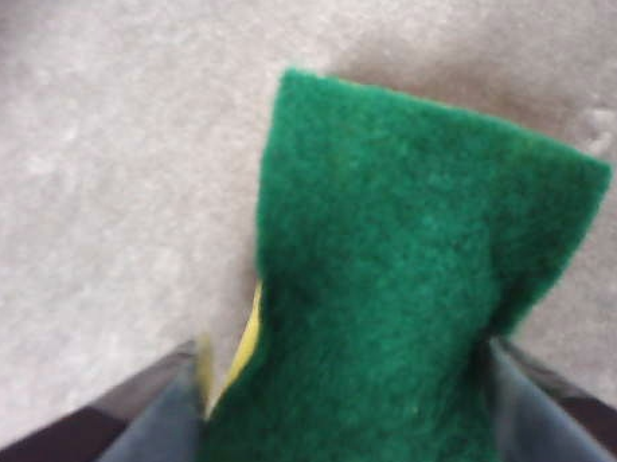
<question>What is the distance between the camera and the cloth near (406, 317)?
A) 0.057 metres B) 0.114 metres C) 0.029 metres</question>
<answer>B</answer>
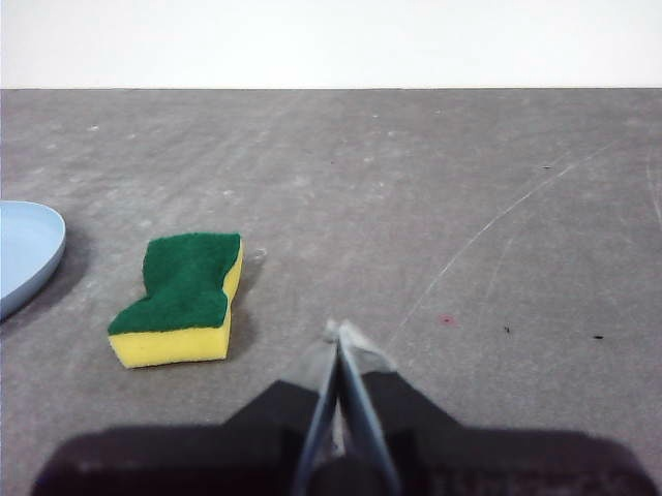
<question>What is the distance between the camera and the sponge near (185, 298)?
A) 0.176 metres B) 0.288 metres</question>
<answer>B</answer>
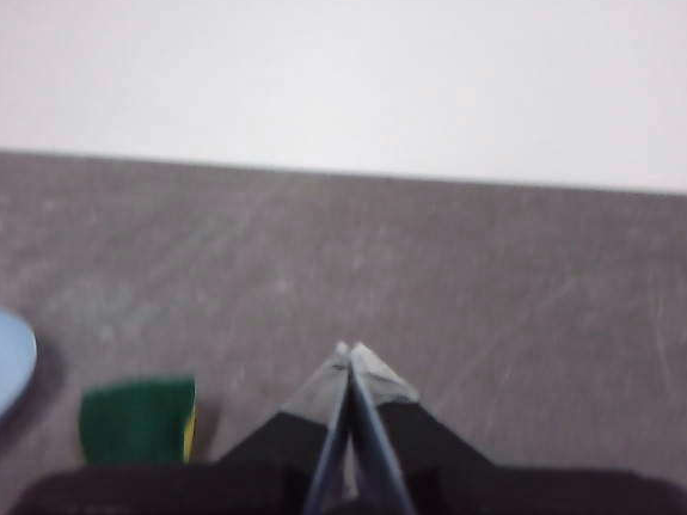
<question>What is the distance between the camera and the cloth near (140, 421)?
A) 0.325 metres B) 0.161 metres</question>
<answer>A</answer>
